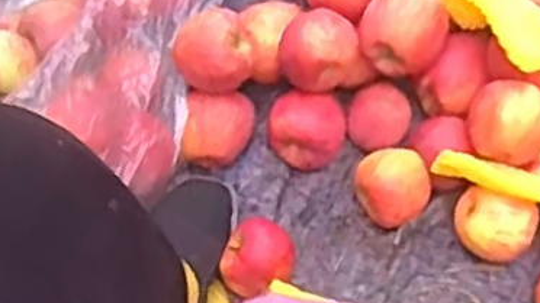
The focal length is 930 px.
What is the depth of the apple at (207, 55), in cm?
92.3
